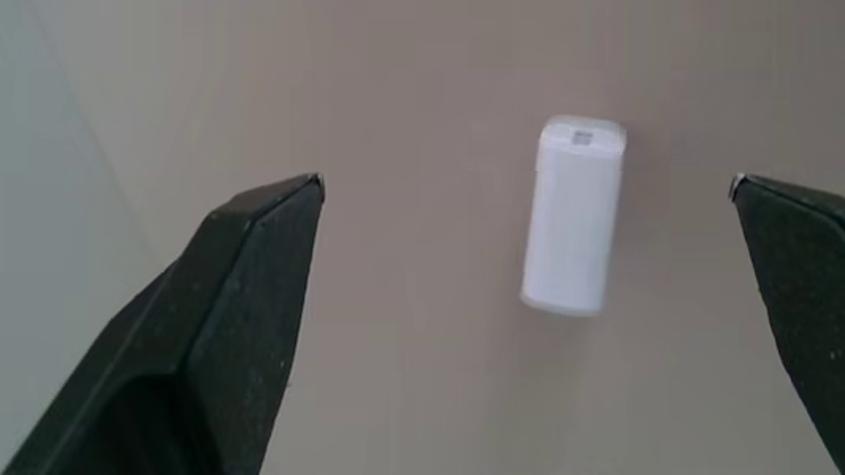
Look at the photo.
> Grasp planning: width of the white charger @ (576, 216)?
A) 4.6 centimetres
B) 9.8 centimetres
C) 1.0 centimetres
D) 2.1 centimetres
D
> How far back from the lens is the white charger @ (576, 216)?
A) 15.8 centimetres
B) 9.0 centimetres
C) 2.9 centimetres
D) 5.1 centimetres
A
